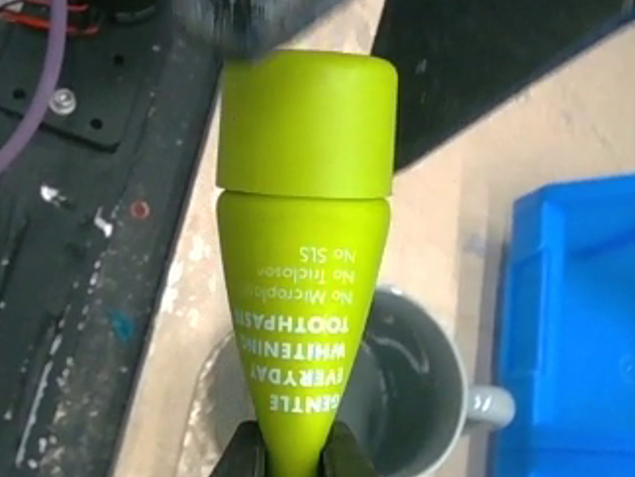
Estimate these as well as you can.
Operator: 40 centimeters — is point (x=453, y=230) closer than that to the camera?
Robot: no
Operator: How far is point (x=541, y=220) to point (x=144, y=24)?
Robot: 24.9 centimeters
Operator: What is the distance between the camera and point (x=283, y=128)?
Robot: 12.6 centimeters
Operator: What's the length of the vector from point (x=453, y=230) to point (x=283, y=128)?
Robot: 40.9 centimeters
Operator: How far from the camera would you say point (x=144, y=24) is?
Robot: 46.3 centimeters
Operator: please estimate depth for point (x=479, y=474)
Robot: 48.1 centimeters
Operator: Determine whether point (x=626, y=283) is positioned at a distance of less than 36 centimeters from the camera.
Robot: no
